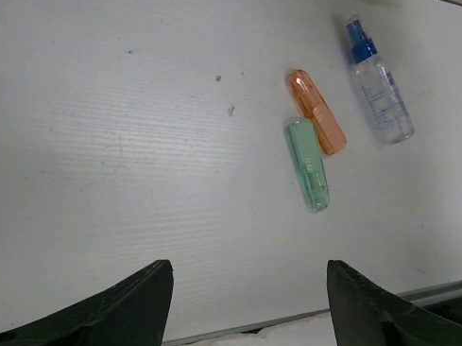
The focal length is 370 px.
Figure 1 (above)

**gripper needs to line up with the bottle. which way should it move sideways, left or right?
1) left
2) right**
2

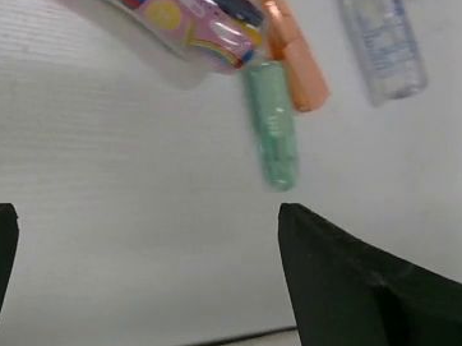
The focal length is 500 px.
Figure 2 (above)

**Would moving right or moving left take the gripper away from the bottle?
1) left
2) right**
1

